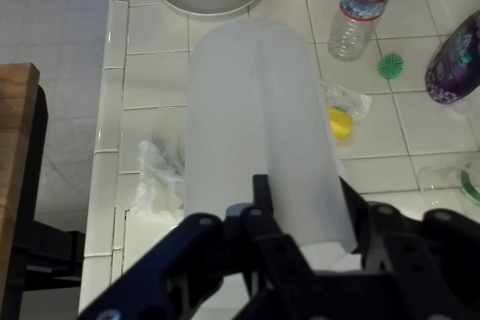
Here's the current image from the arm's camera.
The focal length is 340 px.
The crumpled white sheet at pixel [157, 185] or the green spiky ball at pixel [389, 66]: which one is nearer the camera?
the crumpled white sheet
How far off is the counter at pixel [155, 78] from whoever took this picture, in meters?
~0.570 m
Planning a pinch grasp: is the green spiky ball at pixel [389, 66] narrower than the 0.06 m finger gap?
yes
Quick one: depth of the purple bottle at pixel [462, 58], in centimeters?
~46.9 cm
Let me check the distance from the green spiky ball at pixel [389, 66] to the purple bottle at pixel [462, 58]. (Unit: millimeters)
~105 mm
